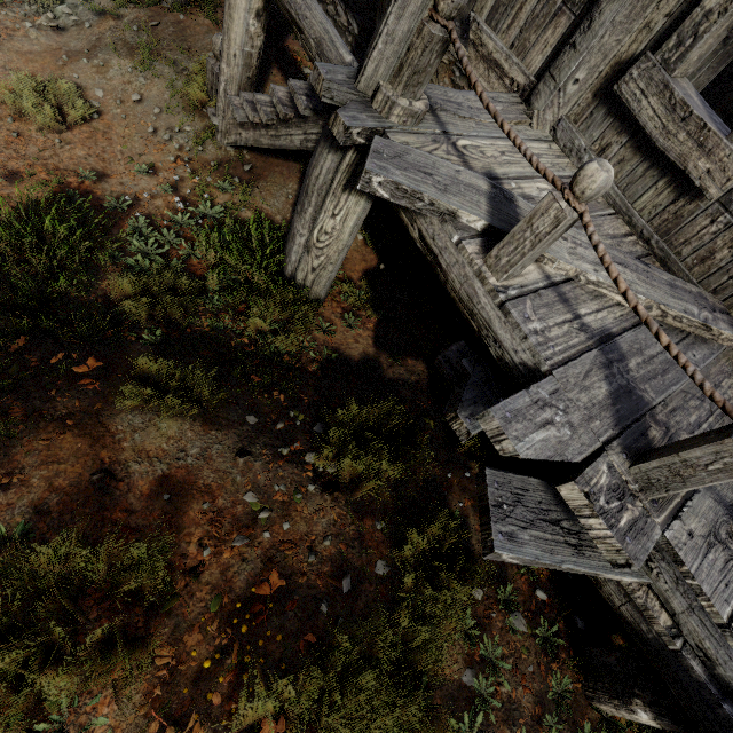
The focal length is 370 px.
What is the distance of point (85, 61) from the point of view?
500cm

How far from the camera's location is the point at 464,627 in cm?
255

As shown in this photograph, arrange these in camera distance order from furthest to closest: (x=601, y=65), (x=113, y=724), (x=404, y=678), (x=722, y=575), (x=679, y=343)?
(x=601, y=65), (x=679, y=343), (x=404, y=678), (x=722, y=575), (x=113, y=724)

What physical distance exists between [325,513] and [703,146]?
14.3ft

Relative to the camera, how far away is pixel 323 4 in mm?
5906

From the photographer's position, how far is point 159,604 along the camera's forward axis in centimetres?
213

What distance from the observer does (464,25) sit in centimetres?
429

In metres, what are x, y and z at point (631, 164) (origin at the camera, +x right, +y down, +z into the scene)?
(2.55, -1.94, 3.52)

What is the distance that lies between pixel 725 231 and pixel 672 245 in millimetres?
356

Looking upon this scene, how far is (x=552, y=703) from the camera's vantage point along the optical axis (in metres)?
2.74

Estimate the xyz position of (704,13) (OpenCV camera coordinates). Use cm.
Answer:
(267, -279, 289)

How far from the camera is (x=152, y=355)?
316 cm

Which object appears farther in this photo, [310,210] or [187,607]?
[310,210]

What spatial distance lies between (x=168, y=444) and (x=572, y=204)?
10.1 feet

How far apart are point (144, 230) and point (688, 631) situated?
579cm

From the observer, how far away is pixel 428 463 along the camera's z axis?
3.61m

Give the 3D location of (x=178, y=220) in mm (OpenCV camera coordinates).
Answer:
(-2277, -1765, 4430)

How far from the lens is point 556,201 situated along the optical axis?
80.9 inches

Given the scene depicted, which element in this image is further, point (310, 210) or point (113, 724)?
point (310, 210)

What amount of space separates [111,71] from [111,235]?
2.80 meters

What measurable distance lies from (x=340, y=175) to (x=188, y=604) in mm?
3388

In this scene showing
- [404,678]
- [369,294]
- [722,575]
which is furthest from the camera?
[369,294]

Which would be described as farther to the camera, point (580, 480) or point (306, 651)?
point (306, 651)
